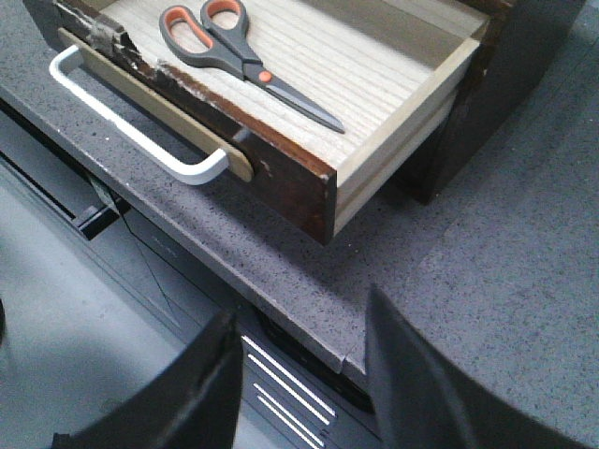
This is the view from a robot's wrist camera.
> Q: Based on the wrist camera image, which vertical direction must the end effector shift to point directly at the drawer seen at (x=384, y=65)? Use a full sentence.
From the wrist cam's viewpoint, getting the tool on the drawer means going up.
> Need to align with the scissors: what's my horizontal and vertical correction? Roughly is fine. Use a full sentence.
Pointing the fingers straight at the scissors calls for a shift of 60 mm left and 61 mm up.
> what is distance of the white handle to the camera
Roughly is fine. Use a full sentence.
The white handle sits 285 mm from the camera.
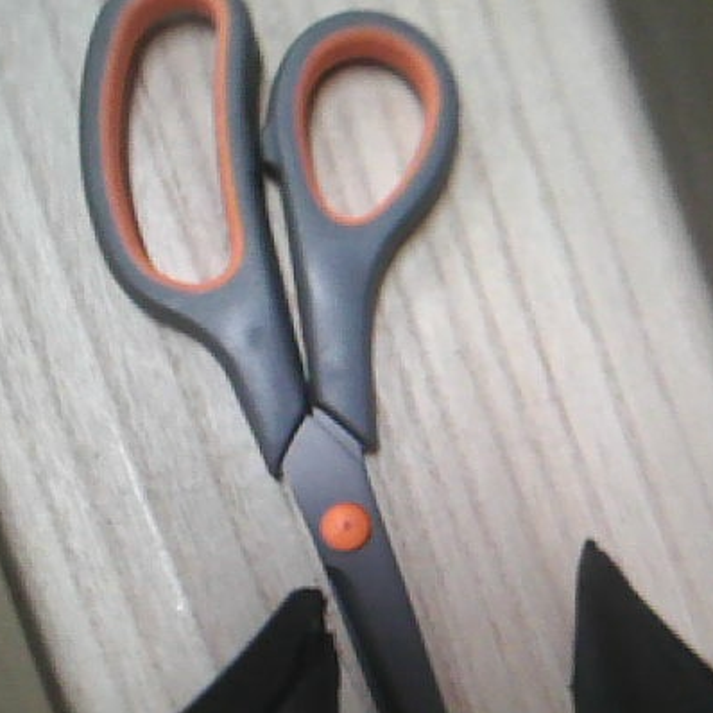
> Need to align with the scissors: what's my horizontal and vertical correction? Roughly is fine. Use a full sentence.
Pointing the fingers straight at the scissors calls for a shift of 31 mm left and 3 mm up.
> what is distance of the scissors to the camera
Roughly is fine. Use a full sentence.
The scissors sit 186 mm from the camera.
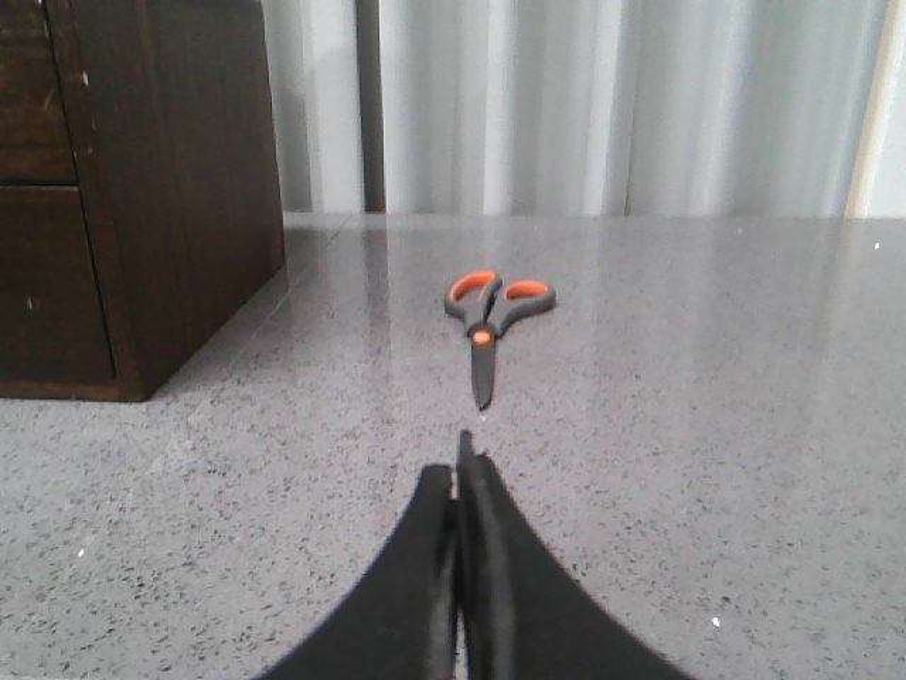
> what is distance of the drawer seen at (x=51, y=319) to the camera
Roughly is fine. Use a full sentence.
The drawer seen at (x=51, y=319) sits 344 mm from the camera.
